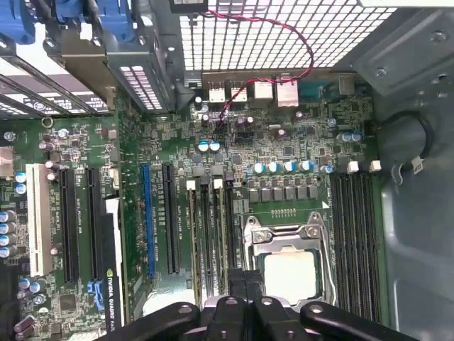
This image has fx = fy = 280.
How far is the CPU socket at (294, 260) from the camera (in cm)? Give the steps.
Physical span ≈ 7.2 cm
Opposite edges: (246, 267), (327, 256)
Span in pixels = sqrt((327 - 246)^2 + (267 - 256)^2) = 82 px
Depth = focal length * physical span / span in pixels = 280 * 7.2 / 82 = 24.6 cm
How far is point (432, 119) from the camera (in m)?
0.194
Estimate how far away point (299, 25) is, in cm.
15.2
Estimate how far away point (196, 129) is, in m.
0.239
